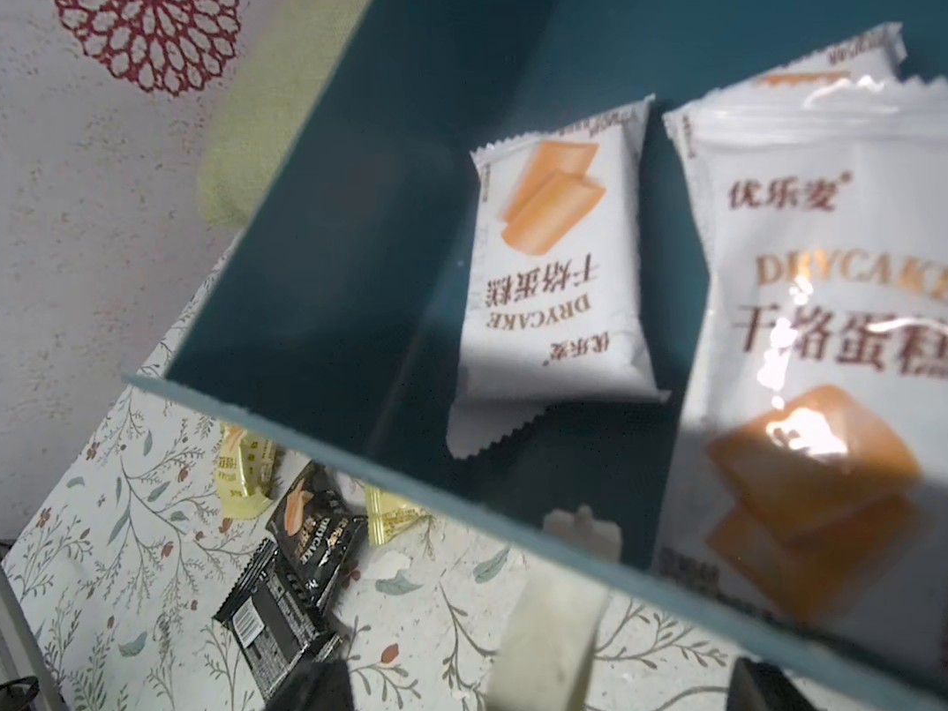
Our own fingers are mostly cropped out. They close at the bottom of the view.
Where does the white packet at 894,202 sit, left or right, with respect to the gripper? Right.
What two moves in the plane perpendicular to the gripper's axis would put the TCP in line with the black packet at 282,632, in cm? Left 14.1cm, then down 18.0cm.
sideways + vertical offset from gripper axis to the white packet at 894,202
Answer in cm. Right 4.9cm, then up 7.0cm.
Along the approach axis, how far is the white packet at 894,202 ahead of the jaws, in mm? 21mm.
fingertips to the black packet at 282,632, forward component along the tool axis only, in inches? 6.5in.
